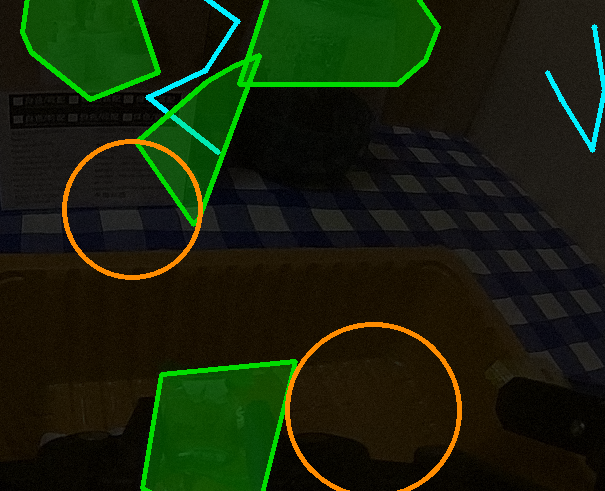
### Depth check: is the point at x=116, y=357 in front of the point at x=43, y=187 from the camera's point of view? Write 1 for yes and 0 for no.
1

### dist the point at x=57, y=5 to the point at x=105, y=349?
20 cm

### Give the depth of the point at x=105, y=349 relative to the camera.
27 cm

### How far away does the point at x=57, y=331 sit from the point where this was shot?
25 cm

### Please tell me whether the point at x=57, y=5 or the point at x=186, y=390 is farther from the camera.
the point at x=57, y=5

